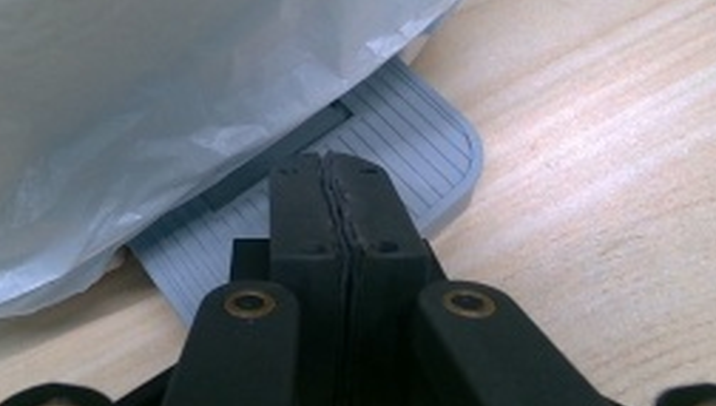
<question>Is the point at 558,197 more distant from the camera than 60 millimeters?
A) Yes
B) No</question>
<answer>A</answer>
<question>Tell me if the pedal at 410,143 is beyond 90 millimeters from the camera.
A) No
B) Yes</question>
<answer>B</answer>
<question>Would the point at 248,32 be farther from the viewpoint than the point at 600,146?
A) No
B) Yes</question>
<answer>A</answer>
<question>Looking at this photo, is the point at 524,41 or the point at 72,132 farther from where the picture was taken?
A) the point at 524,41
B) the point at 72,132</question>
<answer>A</answer>
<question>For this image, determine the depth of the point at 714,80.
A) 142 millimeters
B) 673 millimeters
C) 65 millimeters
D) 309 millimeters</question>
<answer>A</answer>
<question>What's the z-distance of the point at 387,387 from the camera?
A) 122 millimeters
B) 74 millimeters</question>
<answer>B</answer>
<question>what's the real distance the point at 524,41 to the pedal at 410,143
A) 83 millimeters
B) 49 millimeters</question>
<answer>B</answer>
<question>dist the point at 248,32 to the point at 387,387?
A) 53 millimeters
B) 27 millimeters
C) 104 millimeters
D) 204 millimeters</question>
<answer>A</answer>
